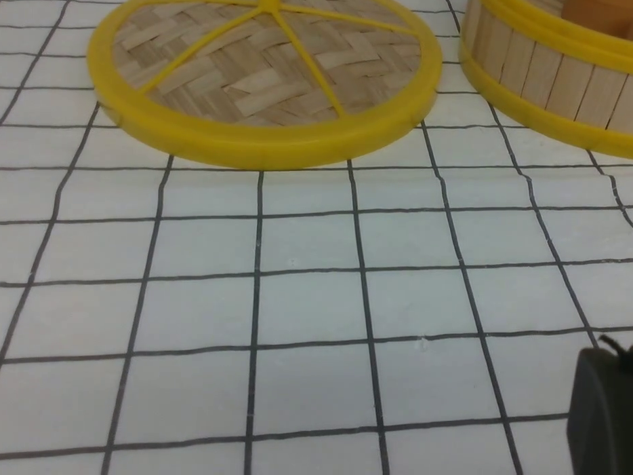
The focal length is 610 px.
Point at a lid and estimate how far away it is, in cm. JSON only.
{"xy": [266, 58], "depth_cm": 35.6}
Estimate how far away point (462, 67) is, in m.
0.424
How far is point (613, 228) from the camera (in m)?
0.317
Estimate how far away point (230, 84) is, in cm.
34.3
